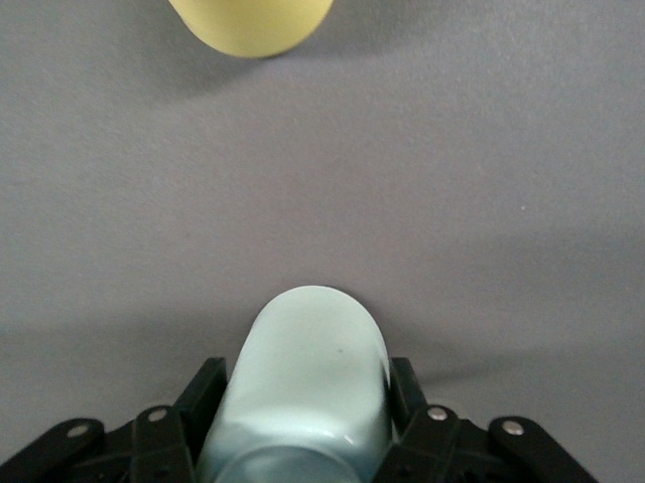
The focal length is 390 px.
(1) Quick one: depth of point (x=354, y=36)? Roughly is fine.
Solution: Approximately 171 millimetres
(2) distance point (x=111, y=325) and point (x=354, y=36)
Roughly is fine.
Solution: Approximately 180 millimetres
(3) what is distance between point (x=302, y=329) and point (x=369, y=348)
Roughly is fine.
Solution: Approximately 26 millimetres
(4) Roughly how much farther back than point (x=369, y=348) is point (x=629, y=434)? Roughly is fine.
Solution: Approximately 45 millimetres
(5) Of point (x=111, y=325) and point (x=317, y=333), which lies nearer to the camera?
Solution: Point (x=317, y=333)
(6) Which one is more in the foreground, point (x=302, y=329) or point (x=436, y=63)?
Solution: Point (x=302, y=329)
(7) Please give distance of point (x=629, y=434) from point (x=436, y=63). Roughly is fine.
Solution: Approximately 200 millimetres
